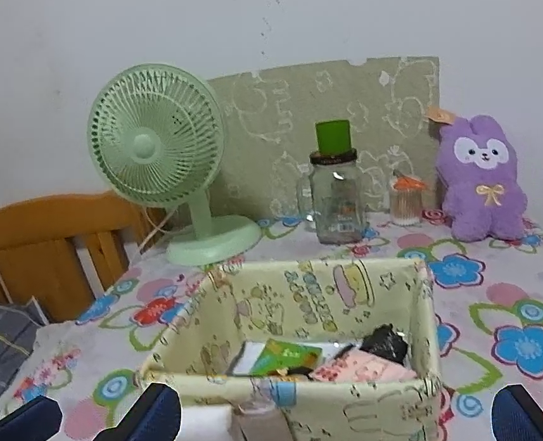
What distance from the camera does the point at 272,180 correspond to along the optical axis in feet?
2.443

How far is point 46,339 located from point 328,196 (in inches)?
25.47

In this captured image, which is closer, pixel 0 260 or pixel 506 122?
pixel 506 122

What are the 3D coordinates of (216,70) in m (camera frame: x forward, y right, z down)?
(0.693, -0.110, -0.282)

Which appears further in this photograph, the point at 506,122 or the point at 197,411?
the point at 506,122

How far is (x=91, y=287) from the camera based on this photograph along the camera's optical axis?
959 mm

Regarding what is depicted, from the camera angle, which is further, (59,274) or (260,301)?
(59,274)

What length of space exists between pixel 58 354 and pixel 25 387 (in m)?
0.068

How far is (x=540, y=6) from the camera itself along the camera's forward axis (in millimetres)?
495

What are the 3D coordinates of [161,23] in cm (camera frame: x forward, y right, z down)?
(67.8, -22.5, -38.7)

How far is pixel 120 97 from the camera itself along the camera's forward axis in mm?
506

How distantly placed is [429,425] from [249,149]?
61.3 centimetres

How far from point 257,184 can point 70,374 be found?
48.2cm

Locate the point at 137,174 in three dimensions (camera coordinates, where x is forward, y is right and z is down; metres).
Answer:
(0.539, -0.193, -0.070)

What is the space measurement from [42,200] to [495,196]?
3.175 feet

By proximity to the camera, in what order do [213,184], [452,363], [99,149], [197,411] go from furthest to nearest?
1. [213,184]
2. [99,149]
3. [452,363]
4. [197,411]

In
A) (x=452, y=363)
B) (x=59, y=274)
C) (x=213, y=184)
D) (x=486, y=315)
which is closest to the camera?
(x=452, y=363)

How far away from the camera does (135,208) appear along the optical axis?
31.04 inches

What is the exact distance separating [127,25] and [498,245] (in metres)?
0.793

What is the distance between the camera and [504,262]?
1.504ft

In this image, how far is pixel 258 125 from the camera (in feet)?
2.339

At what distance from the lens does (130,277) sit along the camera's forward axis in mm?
631

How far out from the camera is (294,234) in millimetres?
673
